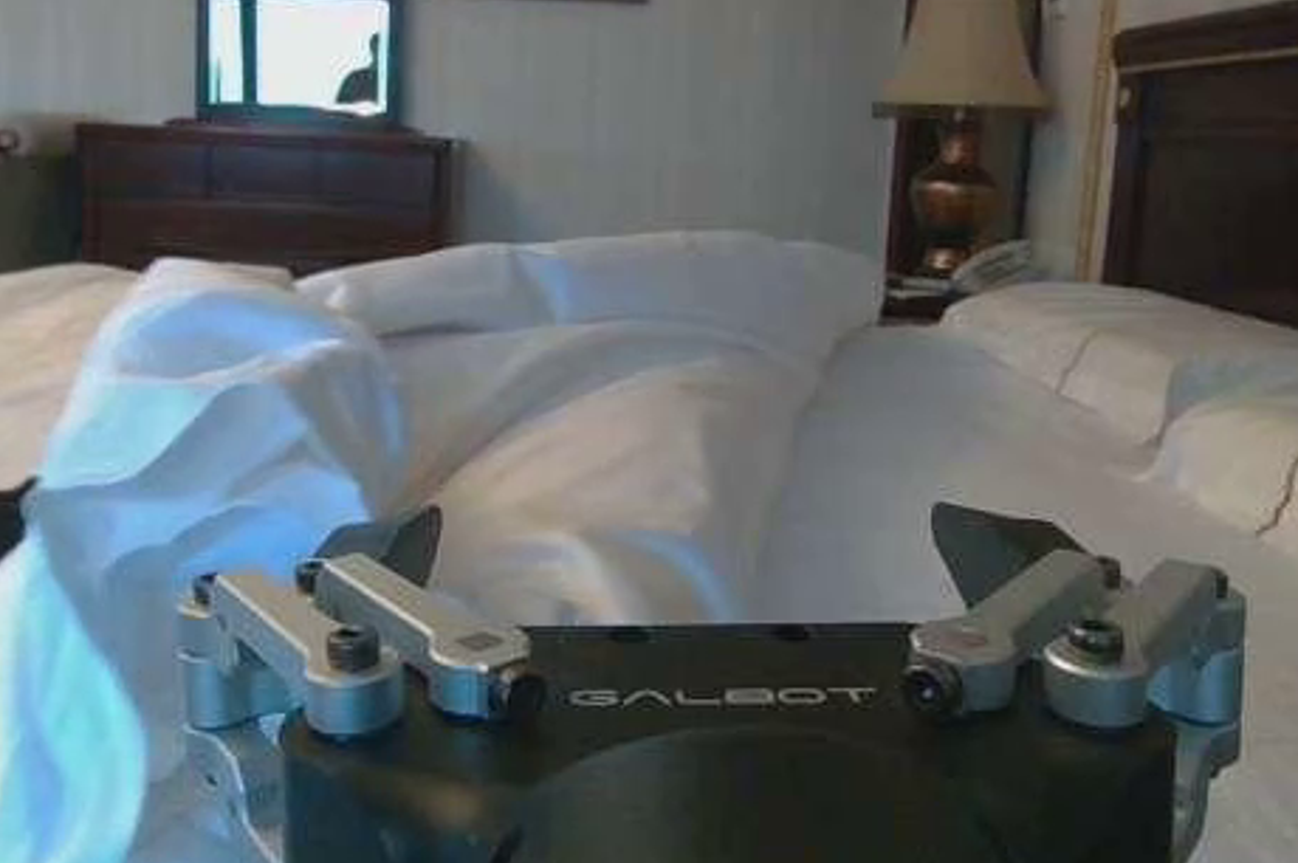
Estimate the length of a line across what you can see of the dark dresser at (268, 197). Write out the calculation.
Physical size ≈ 114.5 cm
Edges: (84, 192), (453, 204)
Size in pixels = √((453 − 84)² + (204 − 192)²) = 369 px
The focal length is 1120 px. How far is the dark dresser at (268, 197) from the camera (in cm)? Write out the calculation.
Distance from the camera = focal length × physical size ÷ size in pixels = 1120 × 114.5 ÷ 369 = 347.5 cm
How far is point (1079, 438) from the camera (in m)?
1.40
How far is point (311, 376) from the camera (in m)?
0.36
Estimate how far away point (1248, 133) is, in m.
1.88
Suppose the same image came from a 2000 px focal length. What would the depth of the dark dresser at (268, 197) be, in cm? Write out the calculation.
Distance from the camera = focal length × physical size ÷ size in pixels = 2000 × 114.5 ÷ 369 = 620.6 cm
